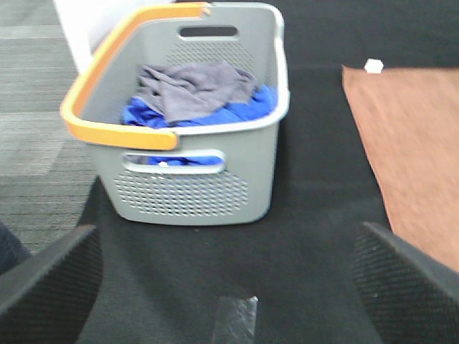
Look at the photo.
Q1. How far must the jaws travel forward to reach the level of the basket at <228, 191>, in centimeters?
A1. 30.3 centimeters or so.

